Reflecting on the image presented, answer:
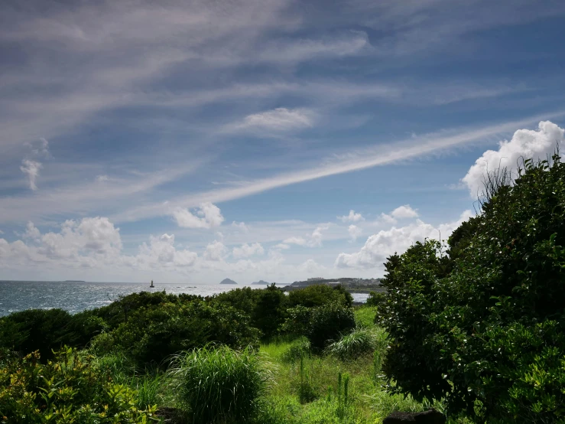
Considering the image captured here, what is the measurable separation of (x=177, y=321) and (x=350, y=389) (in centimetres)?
434

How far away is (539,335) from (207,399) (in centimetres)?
494

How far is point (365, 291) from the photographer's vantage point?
78438mm

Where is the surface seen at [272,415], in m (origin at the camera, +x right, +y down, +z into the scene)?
(-0.17, 3.38, 6.70)

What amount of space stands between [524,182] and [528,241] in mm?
1037

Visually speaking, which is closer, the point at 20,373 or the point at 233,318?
the point at 20,373

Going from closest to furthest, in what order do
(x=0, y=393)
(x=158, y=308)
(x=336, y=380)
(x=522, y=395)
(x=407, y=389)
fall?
(x=522, y=395) < (x=0, y=393) < (x=407, y=389) < (x=336, y=380) < (x=158, y=308)

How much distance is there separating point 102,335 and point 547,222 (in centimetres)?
1122

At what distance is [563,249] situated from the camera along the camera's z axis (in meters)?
4.04

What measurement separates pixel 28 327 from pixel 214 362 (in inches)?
328

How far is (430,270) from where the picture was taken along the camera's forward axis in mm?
6035

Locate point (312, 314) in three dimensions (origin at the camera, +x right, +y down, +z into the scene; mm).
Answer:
(1134, 3912, 15312)

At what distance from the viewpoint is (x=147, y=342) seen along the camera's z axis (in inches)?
367

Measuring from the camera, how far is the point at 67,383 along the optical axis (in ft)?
13.9

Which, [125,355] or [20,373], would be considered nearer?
[20,373]

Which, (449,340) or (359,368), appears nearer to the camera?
(449,340)

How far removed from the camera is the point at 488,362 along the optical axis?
3744 mm

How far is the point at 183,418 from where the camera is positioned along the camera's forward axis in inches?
250

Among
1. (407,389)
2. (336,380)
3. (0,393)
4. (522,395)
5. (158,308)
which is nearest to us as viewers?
(522,395)

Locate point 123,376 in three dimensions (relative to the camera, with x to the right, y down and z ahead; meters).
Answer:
(-2.94, 3.03, 7.43)

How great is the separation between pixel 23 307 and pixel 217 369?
60.2 meters

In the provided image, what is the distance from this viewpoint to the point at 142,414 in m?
4.52

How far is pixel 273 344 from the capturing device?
15258mm
